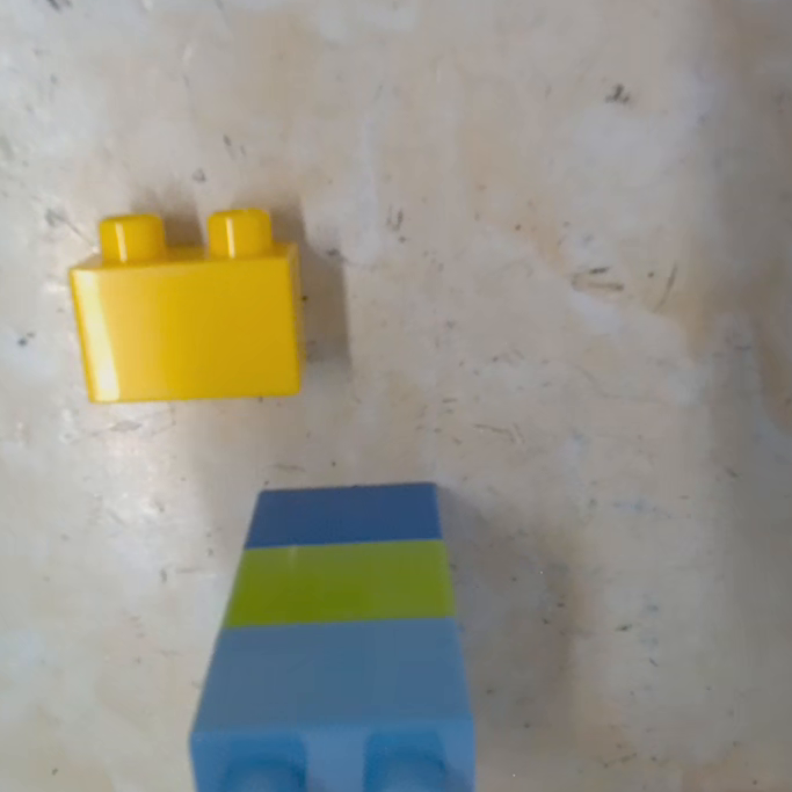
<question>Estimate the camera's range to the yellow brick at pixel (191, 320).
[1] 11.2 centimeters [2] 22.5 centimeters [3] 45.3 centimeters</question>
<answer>1</answer>
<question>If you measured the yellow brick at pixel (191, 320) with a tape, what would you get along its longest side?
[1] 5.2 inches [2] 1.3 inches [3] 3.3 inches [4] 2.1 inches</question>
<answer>2</answer>
